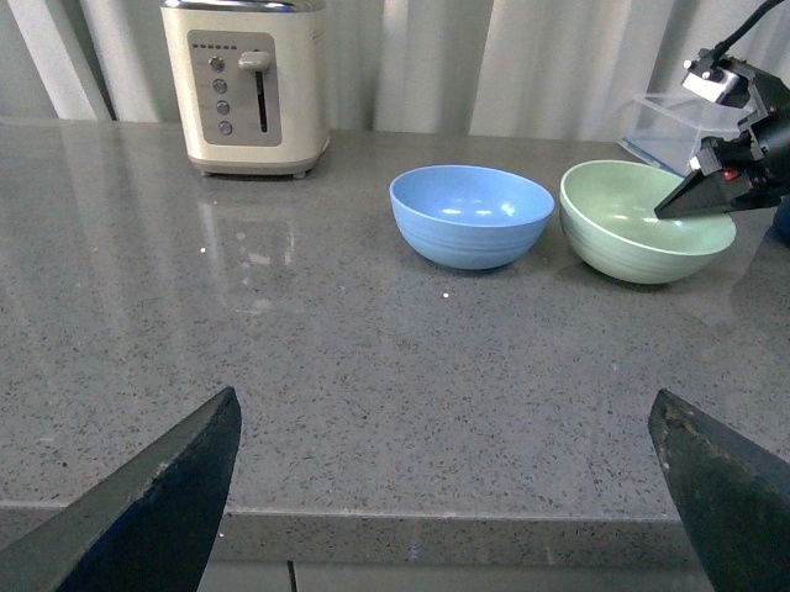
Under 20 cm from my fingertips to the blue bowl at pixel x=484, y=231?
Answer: Nope.
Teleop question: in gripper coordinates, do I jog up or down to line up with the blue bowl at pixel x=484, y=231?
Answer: Move the gripper down.
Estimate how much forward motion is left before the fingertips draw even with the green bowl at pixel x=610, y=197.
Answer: Estimated 380 mm.
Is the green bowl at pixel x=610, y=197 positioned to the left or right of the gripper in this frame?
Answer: Should be right.
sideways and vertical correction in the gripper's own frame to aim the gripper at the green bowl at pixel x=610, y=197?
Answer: Move 198 mm right and 78 mm down.
